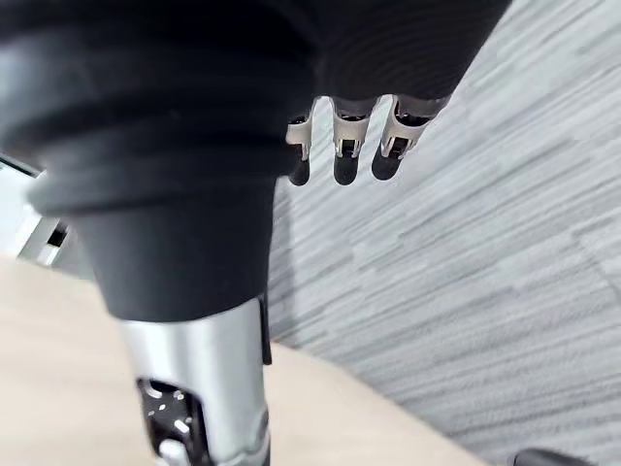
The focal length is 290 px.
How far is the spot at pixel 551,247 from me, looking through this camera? 23.2 inches
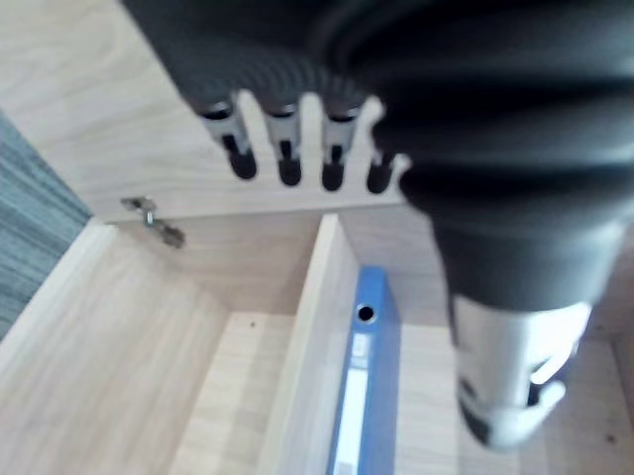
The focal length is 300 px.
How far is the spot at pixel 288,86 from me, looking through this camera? 2.8 inches
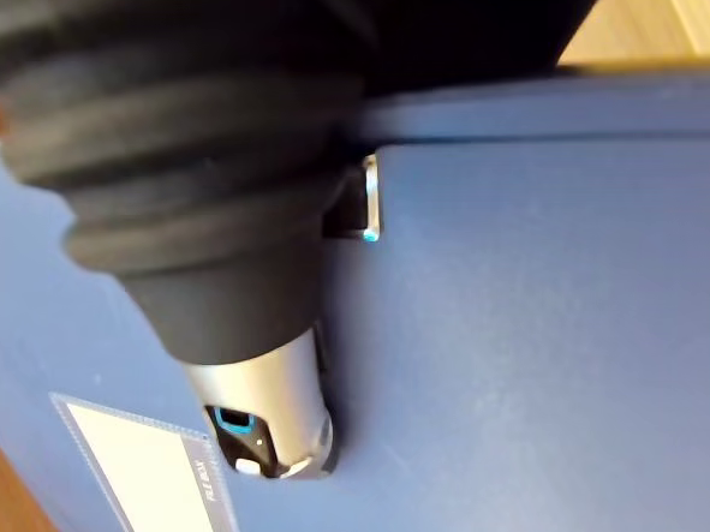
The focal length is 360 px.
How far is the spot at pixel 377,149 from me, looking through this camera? 3.0 inches
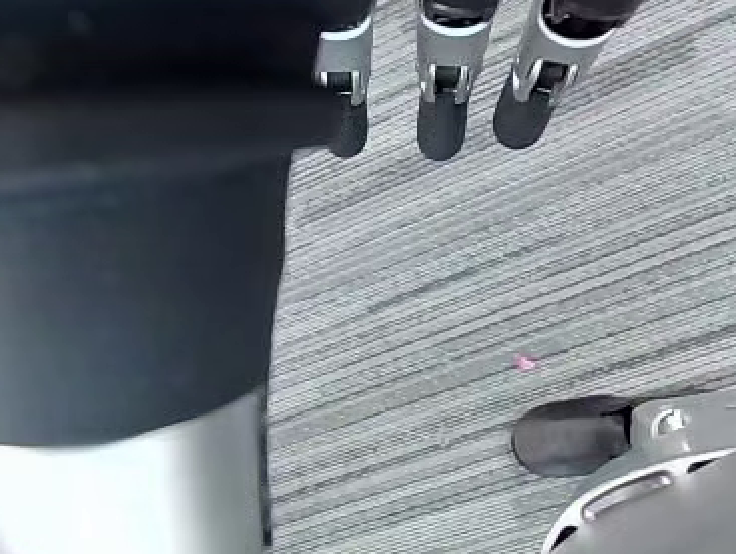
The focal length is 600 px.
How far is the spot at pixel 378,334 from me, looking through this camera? 24.9 inches
